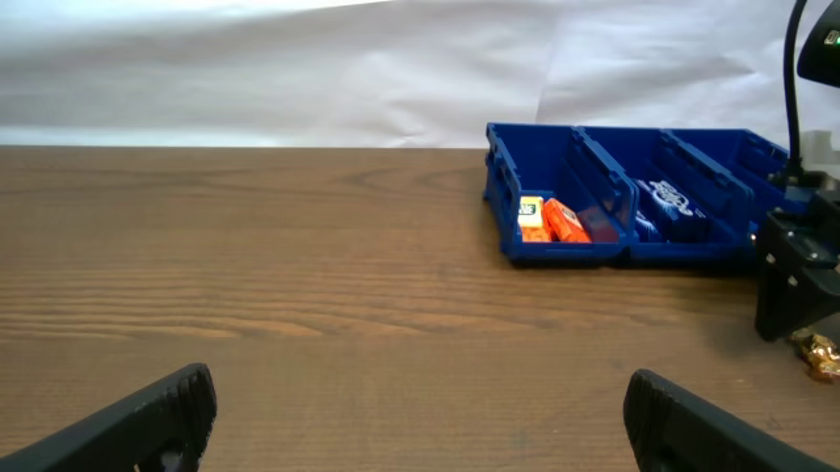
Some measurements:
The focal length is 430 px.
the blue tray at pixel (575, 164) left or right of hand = Right
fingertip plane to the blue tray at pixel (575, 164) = 37.2 cm
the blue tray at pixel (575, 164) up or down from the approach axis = Down
